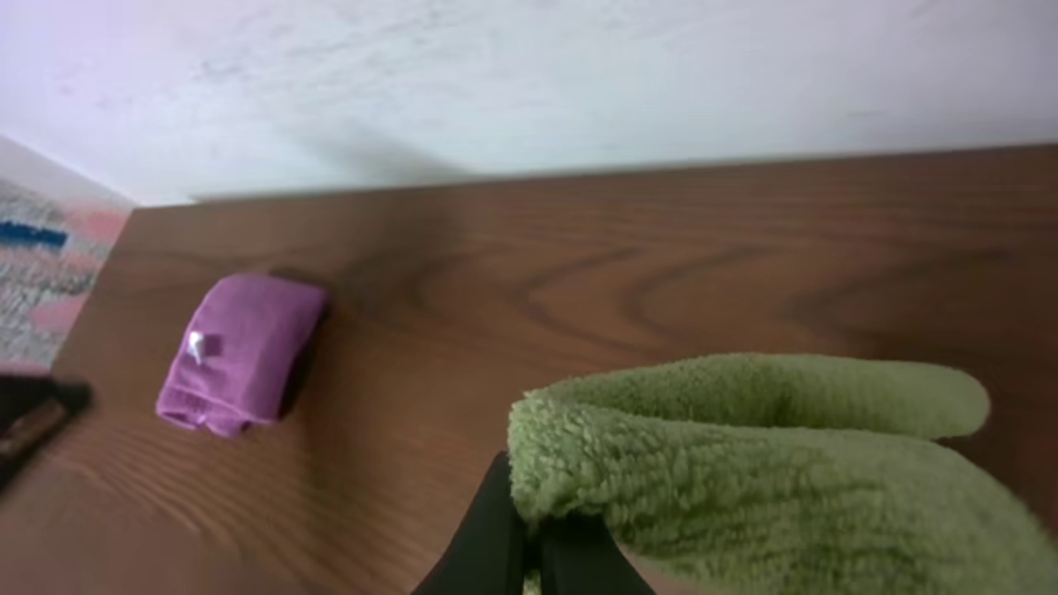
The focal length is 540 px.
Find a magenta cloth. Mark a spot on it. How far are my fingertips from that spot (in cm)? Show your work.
Where the fingertips would meet: pixel (522, 491), depth ≈ 9.5 cm
Magenta cloth: pixel (255, 316), depth ≈ 48.7 cm
Ahead = object depth − fingertip depth = 48.7 − 9.5 = 39.2 cm
Right of the fingertips ≈ -24.5 cm
Down from the fingertips ≈ -1.5 cm
Distance = √(ahead² + right² + down²) = √(39.2² + (-24.5)² + (-1.5)²) = 46.3 cm
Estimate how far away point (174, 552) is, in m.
0.480
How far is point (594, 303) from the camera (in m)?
0.379
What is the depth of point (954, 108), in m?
0.295
